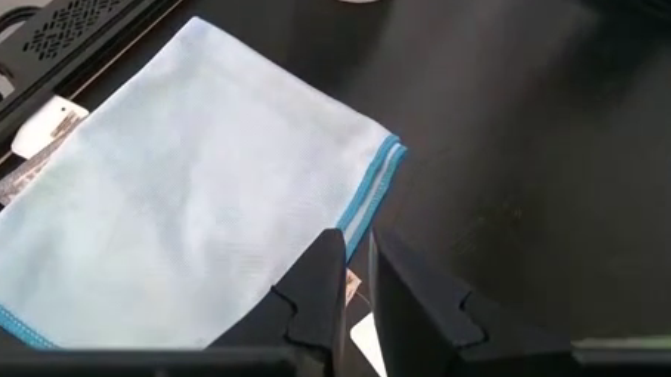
Q: Should the gripper translate right or left in the image frame to increase separation from the towel at (219, 163)?
A: right
Q: How must the towel at (219, 163) translate in the camera frame (left/right, up/down, forward/back) to arrive where the white tag at (59, 113) is? Answer in centimeters.
A: 12.2 left / 3.6 up / 3.8 forward
